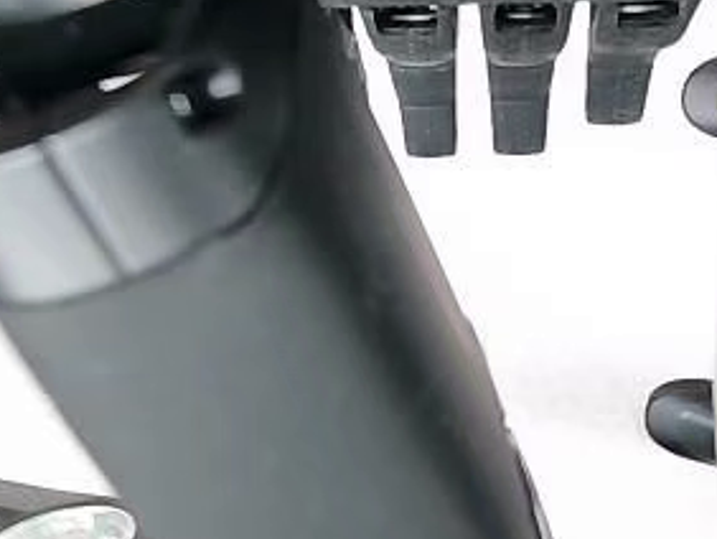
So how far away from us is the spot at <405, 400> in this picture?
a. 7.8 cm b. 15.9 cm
a
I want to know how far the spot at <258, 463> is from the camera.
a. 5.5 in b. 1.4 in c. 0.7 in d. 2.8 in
d
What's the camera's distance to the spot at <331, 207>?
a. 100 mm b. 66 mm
b
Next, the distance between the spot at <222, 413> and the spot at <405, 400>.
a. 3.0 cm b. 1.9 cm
b
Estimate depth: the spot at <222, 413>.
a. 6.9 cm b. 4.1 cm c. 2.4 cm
a
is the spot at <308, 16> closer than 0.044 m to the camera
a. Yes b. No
b
